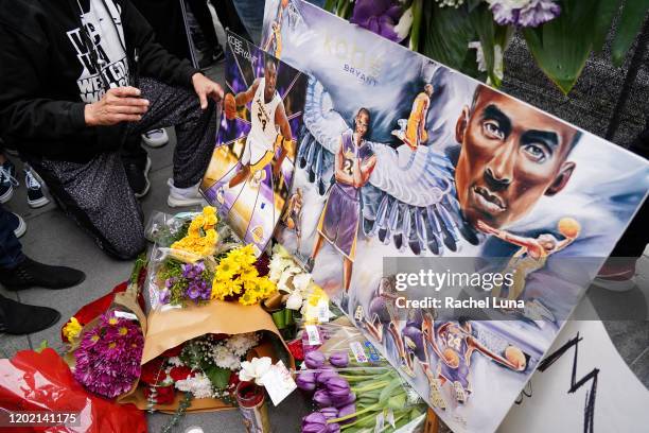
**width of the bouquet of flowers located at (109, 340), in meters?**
0.20 meters

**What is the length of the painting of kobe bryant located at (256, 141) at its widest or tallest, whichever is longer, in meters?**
0.53 meters

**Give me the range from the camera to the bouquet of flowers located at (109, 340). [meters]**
1.54 meters

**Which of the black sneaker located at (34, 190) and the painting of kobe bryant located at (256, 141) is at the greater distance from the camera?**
The black sneaker

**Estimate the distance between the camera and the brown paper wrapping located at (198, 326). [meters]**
1.48 meters

